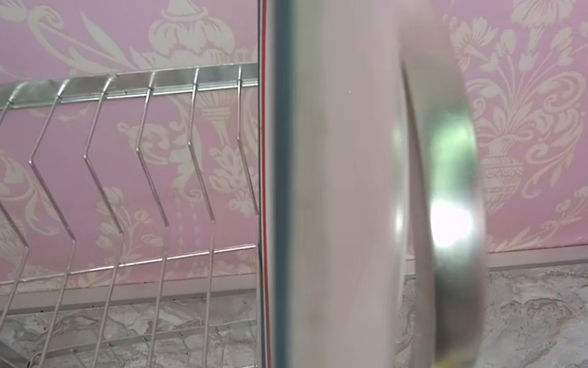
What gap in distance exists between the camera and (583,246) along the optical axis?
516 millimetres

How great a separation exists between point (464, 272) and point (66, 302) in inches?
23.27

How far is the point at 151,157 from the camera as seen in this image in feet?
1.445

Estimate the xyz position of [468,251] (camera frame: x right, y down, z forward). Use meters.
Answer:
(0.031, 0.011, 0.070)

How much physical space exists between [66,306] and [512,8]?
575mm

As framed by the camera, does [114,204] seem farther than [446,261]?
Yes

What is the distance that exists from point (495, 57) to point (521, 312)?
0.288m

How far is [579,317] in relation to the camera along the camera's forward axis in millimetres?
450

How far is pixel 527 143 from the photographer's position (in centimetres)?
41.9

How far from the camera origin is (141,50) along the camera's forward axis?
1.206 feet

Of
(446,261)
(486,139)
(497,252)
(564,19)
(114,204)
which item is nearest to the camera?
(446,261)

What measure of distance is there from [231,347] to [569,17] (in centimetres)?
45.3

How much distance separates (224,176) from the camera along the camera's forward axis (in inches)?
17.90

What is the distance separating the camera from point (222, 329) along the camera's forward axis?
502 mm

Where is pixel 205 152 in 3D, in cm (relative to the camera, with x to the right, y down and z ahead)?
(-8.3, -2.6, 43.3)

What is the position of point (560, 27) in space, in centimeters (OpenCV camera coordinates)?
(22.4, -12.2, 33.8)

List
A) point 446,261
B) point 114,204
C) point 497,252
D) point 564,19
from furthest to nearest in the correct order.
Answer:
point 497,252 > point 114,204 > point 564,19 > point 446,261

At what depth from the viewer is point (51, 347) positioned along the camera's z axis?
0.516m

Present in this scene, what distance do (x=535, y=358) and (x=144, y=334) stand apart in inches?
18.02

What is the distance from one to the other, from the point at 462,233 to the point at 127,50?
1.156ft

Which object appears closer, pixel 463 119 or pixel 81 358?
pixel 463 119

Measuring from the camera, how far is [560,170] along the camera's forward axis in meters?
0.443

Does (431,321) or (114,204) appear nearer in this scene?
(431,321)
